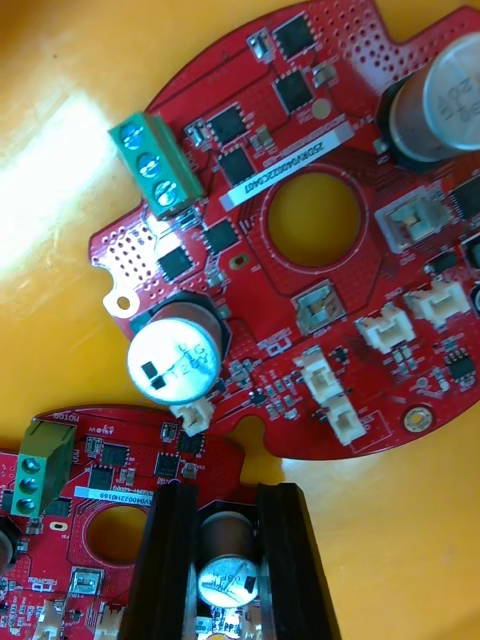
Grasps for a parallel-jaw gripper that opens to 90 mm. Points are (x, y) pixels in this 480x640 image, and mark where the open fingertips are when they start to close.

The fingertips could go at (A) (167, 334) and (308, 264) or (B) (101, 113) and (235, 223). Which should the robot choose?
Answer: B

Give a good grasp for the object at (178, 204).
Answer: [[97, 210], [244, 128]]

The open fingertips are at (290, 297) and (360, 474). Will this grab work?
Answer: Yes

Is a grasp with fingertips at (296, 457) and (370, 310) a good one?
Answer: No

